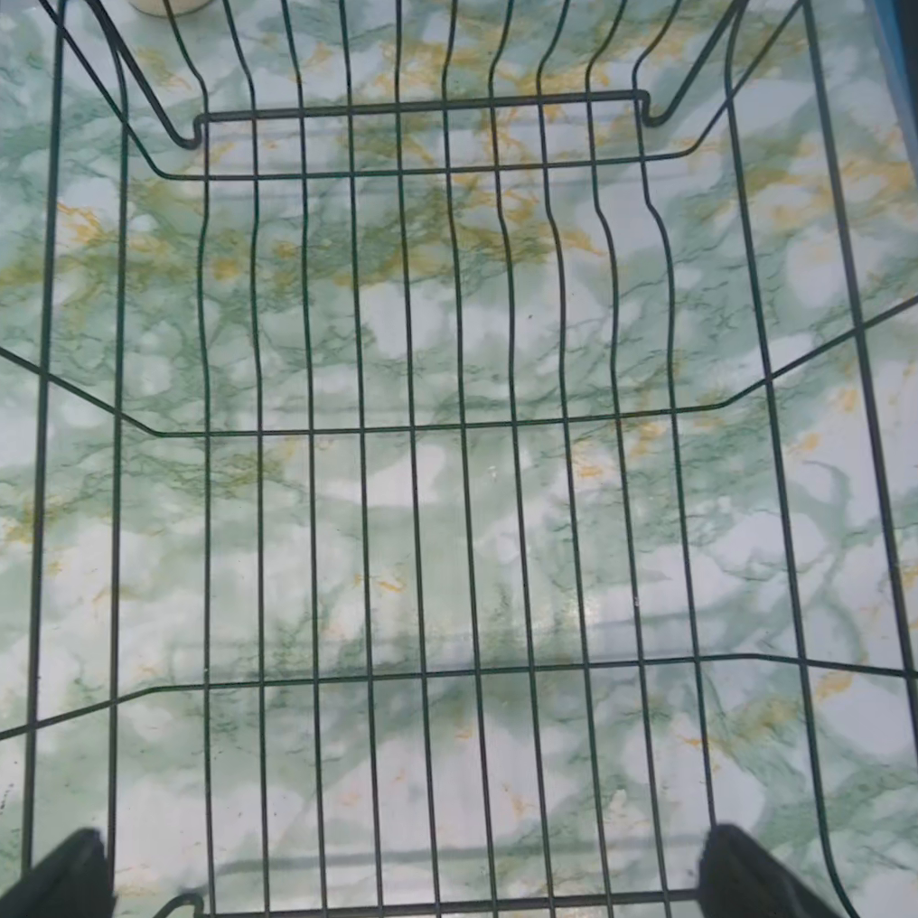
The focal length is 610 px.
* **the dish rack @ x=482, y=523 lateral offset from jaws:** 0.048 m to the right.
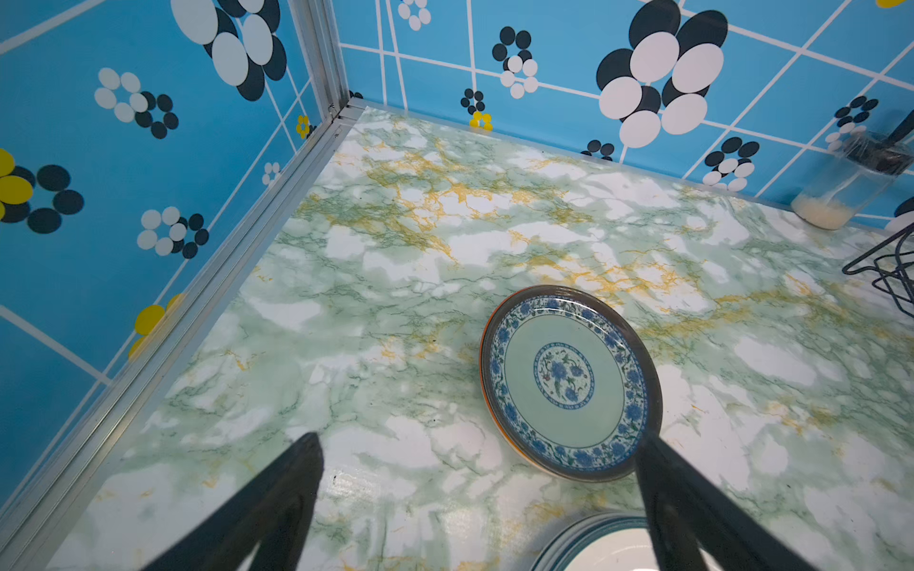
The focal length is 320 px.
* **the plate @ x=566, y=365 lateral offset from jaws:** 0.083 m to the right.
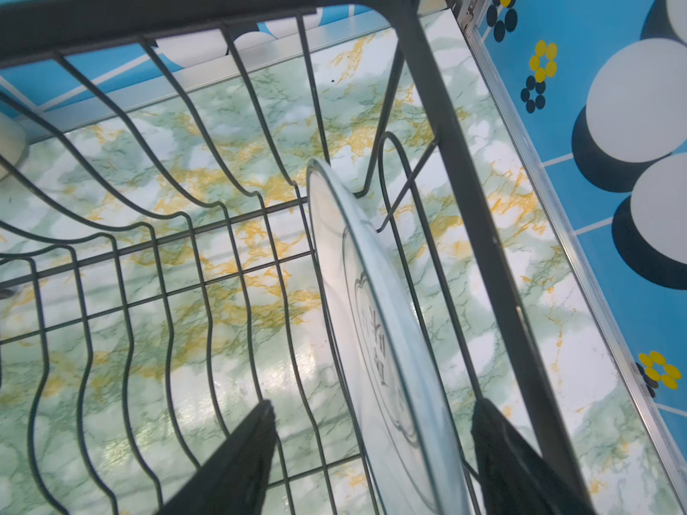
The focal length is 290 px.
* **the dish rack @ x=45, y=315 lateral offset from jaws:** 0.234 m to the left.
